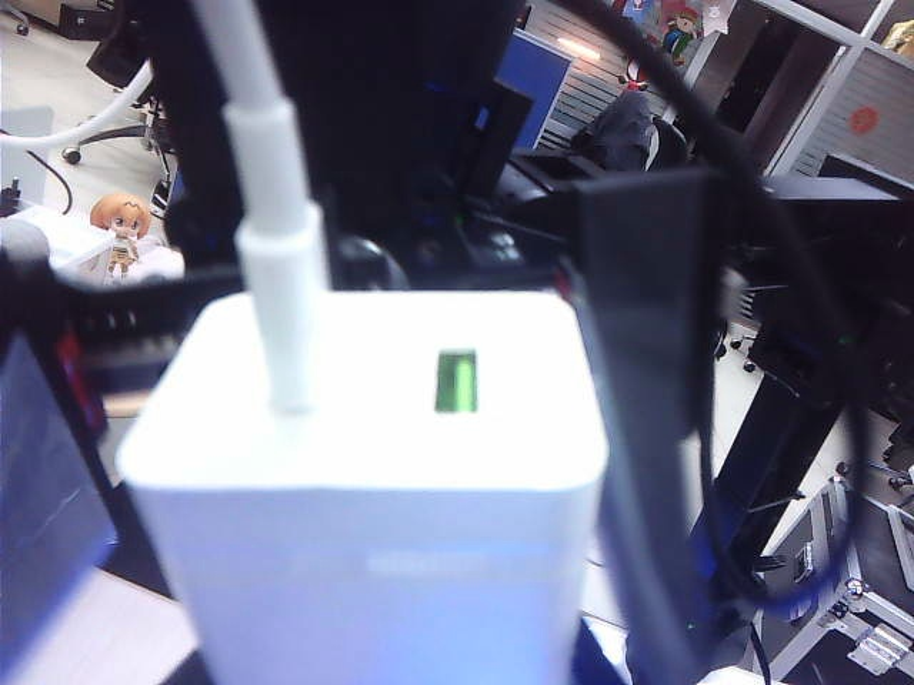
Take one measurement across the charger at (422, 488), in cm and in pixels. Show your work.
True size ≈ 3.9 cm
Edge pixels: (130, 488), (597, 488)
Size in pixels = 597 - 130 = 467 px
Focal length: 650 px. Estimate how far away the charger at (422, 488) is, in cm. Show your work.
Distance = focal length * true size / size in pixels = 650 * 3.9 / 467 = 5.4 cm
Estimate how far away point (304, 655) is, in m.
0.068
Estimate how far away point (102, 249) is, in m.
0.596
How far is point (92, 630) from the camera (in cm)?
42.3
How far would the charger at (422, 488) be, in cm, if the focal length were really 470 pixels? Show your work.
Distance = focal length * true size / size in pixels = 470 * 3.9 / 467 = 3.9 cm
